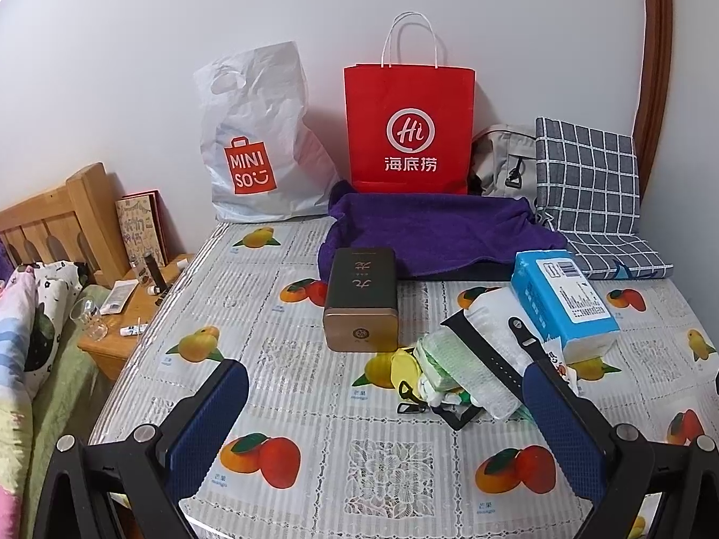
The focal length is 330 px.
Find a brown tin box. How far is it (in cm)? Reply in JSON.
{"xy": [361, 303], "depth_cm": 34.8}
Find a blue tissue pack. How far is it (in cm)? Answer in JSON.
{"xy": [562, 303], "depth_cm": 34.9}
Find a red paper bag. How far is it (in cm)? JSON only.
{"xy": [411, 129], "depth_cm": 55.0}
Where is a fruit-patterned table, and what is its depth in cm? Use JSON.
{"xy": [392, 448], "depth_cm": 28.1}
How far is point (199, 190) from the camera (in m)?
0.732
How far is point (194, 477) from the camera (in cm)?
6.4
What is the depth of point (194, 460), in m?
0.066
